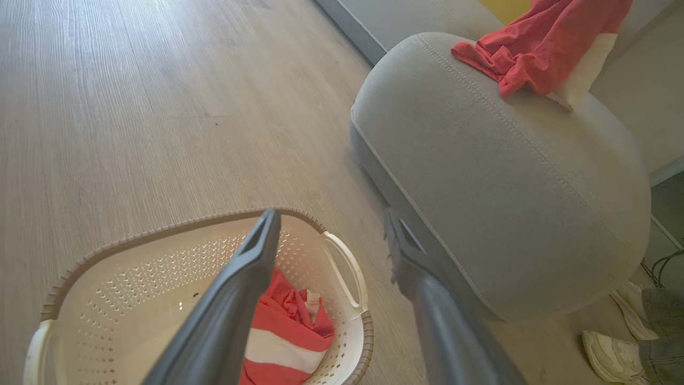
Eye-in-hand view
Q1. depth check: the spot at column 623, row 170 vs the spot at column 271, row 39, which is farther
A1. The spot at column 271, row 39.

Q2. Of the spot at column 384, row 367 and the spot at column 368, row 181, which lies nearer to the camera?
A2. The spot at column 384, row 367.

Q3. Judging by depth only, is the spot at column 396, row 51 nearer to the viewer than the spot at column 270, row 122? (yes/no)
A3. Yes.

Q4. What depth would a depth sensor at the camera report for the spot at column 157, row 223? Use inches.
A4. 16.6 in.

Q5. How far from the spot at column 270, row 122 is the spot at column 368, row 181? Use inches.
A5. 11.7 in.

